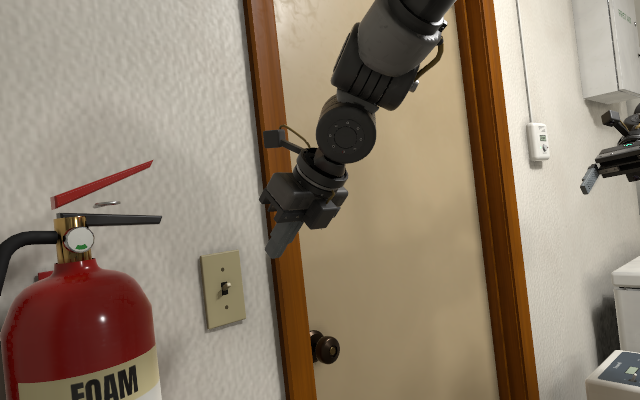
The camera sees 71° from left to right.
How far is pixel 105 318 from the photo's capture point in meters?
0.45

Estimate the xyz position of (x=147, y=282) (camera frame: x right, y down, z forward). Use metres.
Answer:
(-0.246, 0.118, 0.644)

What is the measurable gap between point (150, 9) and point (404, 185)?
0.74 metres

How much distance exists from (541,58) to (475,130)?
1.734ft

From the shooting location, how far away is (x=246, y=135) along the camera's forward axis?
77.7 cm

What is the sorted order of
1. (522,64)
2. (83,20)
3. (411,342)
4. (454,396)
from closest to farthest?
(83,20), (411,342), (454,396), (522,64)

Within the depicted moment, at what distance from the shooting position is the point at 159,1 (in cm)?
69.2

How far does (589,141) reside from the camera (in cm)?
196.4

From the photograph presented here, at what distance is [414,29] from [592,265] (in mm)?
1806

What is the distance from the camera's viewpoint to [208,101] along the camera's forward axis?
734mm

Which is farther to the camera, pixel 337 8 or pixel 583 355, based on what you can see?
pixel 583 355

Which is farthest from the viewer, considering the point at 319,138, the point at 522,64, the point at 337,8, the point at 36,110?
the point at 522,64

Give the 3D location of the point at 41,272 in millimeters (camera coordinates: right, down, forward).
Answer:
(-342, 89, 555)

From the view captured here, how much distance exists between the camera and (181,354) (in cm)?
66.8

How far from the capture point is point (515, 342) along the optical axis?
138.3 cm

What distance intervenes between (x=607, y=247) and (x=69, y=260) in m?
2.18

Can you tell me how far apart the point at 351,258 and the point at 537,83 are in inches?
42.79

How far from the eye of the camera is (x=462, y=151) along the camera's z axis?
1.41 m

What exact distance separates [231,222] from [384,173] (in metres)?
0.52

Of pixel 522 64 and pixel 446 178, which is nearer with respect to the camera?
pixel 446 178

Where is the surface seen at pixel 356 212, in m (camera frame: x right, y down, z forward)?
(0.086, 0.029, 1.062)

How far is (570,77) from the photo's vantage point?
1.87 meters

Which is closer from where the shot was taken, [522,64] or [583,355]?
[522,64]
